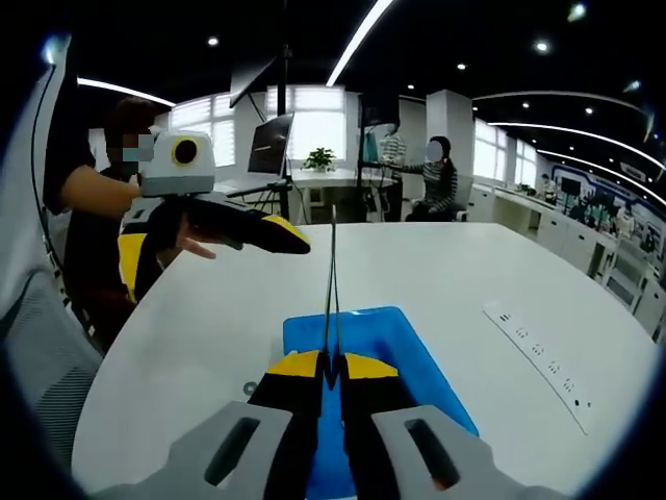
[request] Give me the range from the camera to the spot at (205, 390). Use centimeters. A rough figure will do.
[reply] 16 cm
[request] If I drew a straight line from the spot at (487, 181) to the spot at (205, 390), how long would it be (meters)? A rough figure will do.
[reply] 5.79 m
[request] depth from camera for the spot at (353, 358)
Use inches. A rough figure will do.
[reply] 4 in
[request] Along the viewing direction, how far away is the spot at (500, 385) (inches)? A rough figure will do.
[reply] 6 in
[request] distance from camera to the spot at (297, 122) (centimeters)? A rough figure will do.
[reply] 361 cm
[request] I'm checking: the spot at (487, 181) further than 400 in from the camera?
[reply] no
